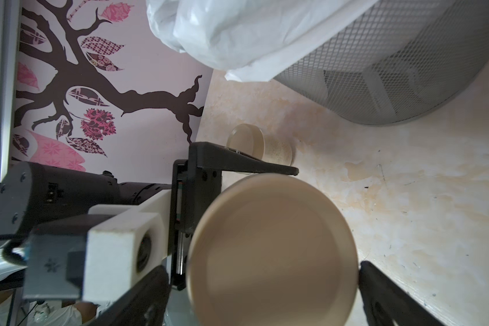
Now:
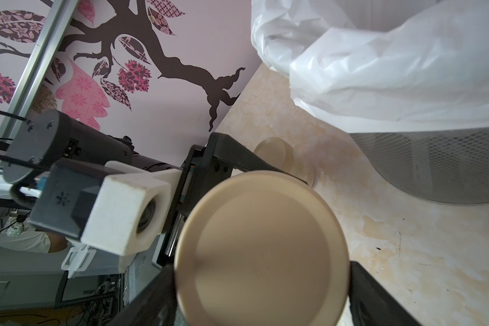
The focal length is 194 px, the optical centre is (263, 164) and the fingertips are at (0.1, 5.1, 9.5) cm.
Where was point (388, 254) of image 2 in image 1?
[376, 188]
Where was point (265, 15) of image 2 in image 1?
[153, 4]
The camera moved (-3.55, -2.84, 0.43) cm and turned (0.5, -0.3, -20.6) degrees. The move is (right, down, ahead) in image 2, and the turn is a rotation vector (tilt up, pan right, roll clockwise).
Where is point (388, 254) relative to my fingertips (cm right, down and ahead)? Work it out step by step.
Same point in image 1: (376, 188)
Lens distortion: small
Without the rotation = (376, 188) rotated by (-0.5, 0.3, 20.6) degrees = (362, 228)
Shift in x = 362 − 388 = -26 px
Pixels from centre = 362 − 263 = 99 px
Depth = (focal length × move right − pixels from centre × move ahead) ÷ shift = (194 × (-3.55) − 99 × 0.43) ÷ (-26) = (-688.7 − 42.57) ÷ (-26) = -731.27 ÷ (-26) = 28.1 cm
Right of the camera ≈ 18.1 cm
Down from the camera ≈ 12.2 cm
From the fingertips = (right, down, depth) − fingertips = (18.1, 12.2, 28.1) − (0.1, 5.1, 9.5) = (18.0, 7.1, 18.6) cm
Is that point where the fingertips would close? no
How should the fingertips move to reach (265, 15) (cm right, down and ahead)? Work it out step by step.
Same point in image 1: (153, 4)
Lens distortion: small
Without the rotation = (153, 4) rotated by (-0.5, 0.3, 20.6) degrees = (217, -21)
Shift in x = 217 − 265 = -48 px
Pixels from centre = 217 − 263 = -46 px
Depth = (focal length × move right − pixels from centre × move ahead) ÷ shift = (194 × (-3.55) − (-46) × 0.43) ÷ (-48) = (-688.7 − (-19.78)) ÷ (-48) = -668.92 ÷ (-48) = 13.9 cm
Right of the camera ≈ 0.1 cm
Down from the camera ≈ -9.9 cm
From the fingertips = (right, down, depth) − fingertips = (0.1, -9.9, 13.9) − (0.1, 5.1, 9.5) = (0.0, -15.0, 4.4) cm
Is that point where the fingertips would close? no
